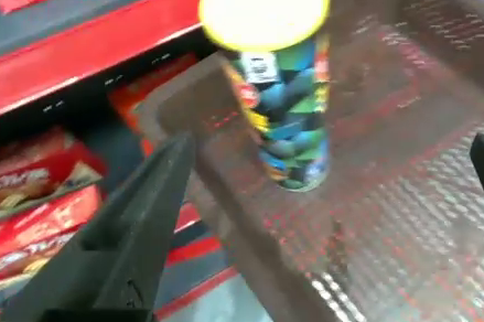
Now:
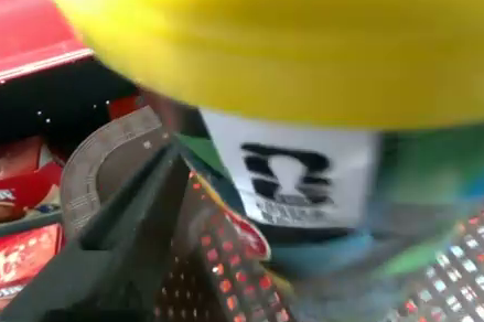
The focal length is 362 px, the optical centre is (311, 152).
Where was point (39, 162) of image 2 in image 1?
[64, 145]
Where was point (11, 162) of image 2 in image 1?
[42, 147]
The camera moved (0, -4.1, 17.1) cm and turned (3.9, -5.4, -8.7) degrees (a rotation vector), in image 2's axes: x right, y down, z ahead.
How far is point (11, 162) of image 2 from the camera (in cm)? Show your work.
Match in image 1: (42, 147)
Lens distortion: small
Without the rotation = (42, 147) rotated by (-3.9, 5.4, 8.7) degrees = (94, 136)
Parallax in x = 94 - 11 = 83 px
Pixels from centre = 94 - 311 = -217 px
Depth = (focal length * move right - pixels from centre * move ahead) / parallax = (362 * 0 - (-217) * 17.1) / 83 = (0 - (-3710.7)) / 83 = 3710.7 / 83 = 44.7 cm
